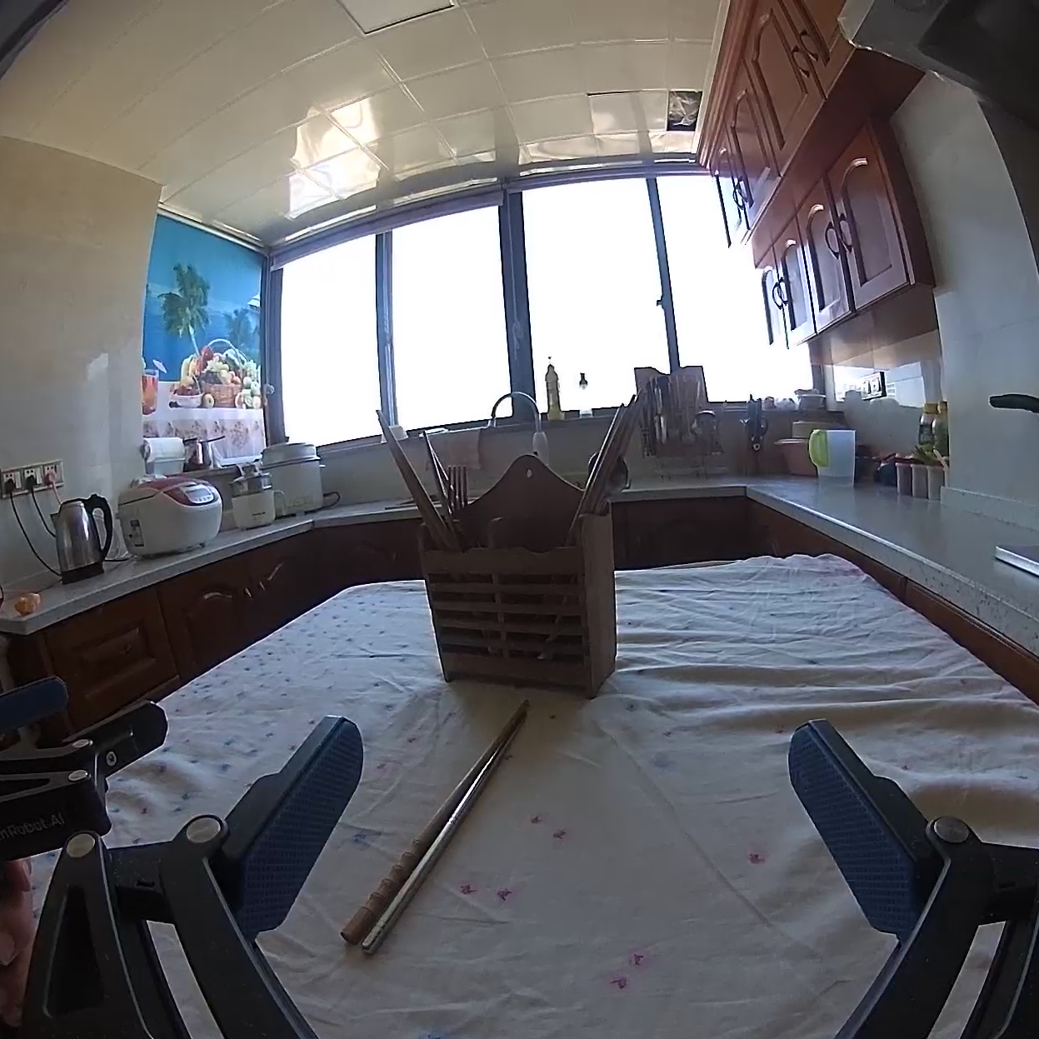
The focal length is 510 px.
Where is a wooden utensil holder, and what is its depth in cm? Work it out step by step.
Location: (512, 615)
Edges: (432, 620), (615, 603)
Size in pixels = √((615 − 432)² + (620 − 603)²) = 184 px
Real size ≈ 15.6 cm
Depth = focal length × real size ÷ size in pixels = 510 × 15.6 ÷ 184 = 43.2 cm
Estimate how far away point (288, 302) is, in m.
2.172
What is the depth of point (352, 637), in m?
0.560
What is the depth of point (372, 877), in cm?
20.5
